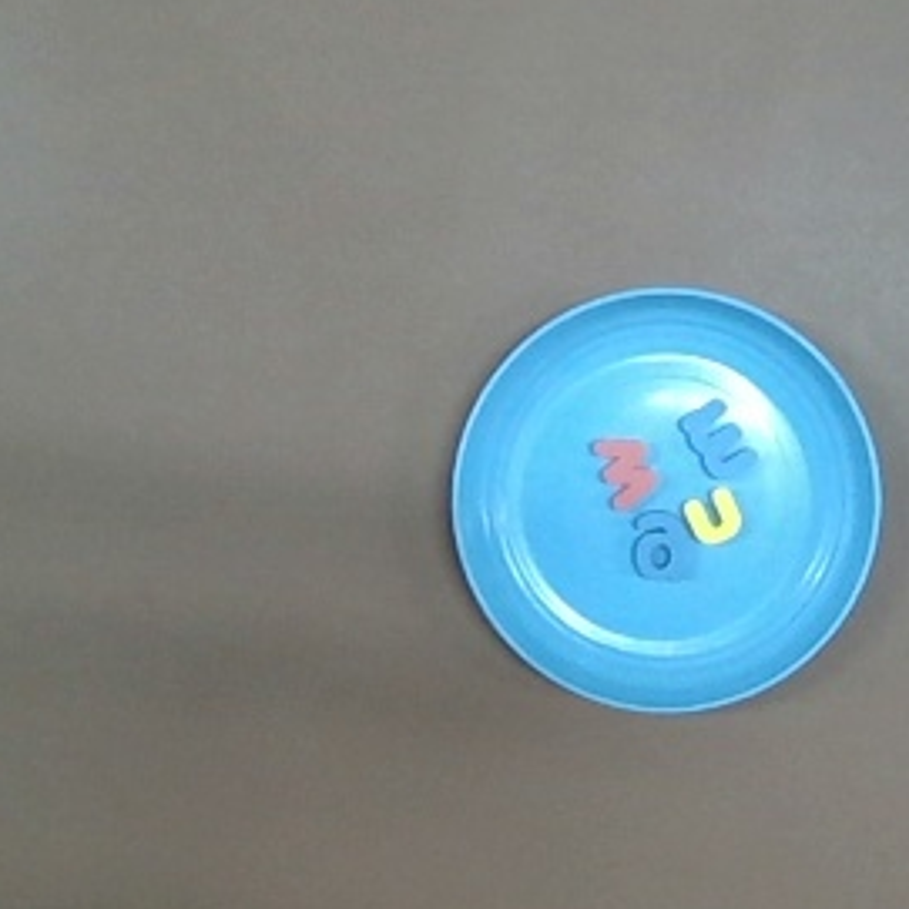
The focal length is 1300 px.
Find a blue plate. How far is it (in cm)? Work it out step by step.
Position in the image: (669, 471)
Edges: (454, 499), (880, 499)
Size in pixels = 880 − 454 = 426 px
Actual size ≈ 19.7 cm
Distance = focal length × actual size / size in pixels = 1300 × 19.7 / 426 = 60.1 cm
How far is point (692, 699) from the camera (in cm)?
61.1
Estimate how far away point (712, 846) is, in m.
0.64
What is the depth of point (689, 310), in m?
0.60
